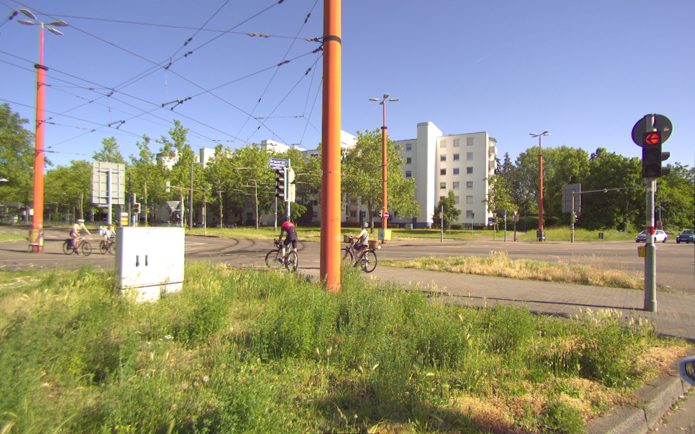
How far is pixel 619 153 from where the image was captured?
5979cm

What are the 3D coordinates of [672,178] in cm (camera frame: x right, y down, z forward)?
(6318, -771, 6994)

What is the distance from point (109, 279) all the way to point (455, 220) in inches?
2556

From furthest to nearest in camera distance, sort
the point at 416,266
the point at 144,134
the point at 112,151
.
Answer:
the point at 112,151, the point at 144,134, the point at 416,266

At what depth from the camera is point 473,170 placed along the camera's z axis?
231ft

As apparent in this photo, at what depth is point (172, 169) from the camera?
1814 inches

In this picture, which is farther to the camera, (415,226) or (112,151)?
(415,226)

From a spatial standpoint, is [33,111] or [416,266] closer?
[416,266]

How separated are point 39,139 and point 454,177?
64741 mm

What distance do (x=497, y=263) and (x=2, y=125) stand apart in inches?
3159

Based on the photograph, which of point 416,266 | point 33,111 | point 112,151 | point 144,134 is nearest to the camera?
point 416,266

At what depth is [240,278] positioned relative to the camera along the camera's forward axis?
286 inches

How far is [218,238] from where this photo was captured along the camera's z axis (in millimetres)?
33970

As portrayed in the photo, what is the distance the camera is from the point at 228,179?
5943 cm

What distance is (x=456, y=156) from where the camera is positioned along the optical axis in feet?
236

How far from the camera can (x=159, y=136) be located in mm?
44580

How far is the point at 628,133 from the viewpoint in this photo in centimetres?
688

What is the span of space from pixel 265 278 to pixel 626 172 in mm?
64239

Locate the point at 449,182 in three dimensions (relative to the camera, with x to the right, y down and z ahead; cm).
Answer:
(2013, -728, 7242)

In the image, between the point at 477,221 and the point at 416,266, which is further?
the point at 477,221

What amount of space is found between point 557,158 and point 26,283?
294 feet

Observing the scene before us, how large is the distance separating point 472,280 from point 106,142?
62.7 metres

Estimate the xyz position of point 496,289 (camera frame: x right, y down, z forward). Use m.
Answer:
(3.41, 1.56, 8.31)
